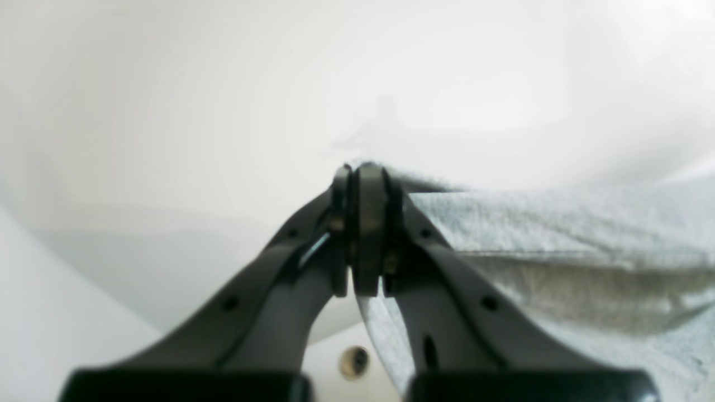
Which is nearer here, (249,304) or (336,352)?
(249,304)

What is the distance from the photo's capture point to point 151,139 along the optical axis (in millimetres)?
379

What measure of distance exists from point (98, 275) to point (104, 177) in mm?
185

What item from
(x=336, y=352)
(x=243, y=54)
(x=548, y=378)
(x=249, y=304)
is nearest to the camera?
(x=548, y=378)

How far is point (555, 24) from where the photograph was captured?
39.8 cm

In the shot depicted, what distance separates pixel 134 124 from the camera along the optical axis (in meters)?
0.37

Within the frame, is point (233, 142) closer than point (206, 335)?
No

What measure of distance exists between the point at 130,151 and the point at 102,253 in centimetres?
18.5

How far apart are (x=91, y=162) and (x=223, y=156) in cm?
15.9

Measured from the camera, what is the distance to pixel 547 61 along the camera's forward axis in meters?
0.42

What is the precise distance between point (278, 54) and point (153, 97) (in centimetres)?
15.7

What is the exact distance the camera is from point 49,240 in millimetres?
429

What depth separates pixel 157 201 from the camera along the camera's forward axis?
42.2 cm

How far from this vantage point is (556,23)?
0.40 metres

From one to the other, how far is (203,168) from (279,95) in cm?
14.4

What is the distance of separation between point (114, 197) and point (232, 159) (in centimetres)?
16.8

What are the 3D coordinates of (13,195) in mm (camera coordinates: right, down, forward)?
(-451, -12, 383)

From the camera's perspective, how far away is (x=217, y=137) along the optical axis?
39.3 centimetres

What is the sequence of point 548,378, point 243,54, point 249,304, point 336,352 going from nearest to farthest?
point 548,378 → point 249,304 → point 243,54 → point 336,352

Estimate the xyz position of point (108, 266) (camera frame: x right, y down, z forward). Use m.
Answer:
(-0.394, 0.096, 0.464)

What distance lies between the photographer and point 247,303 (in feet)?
0.21

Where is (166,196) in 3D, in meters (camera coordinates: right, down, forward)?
(-0.273, -0.011, 0.420)
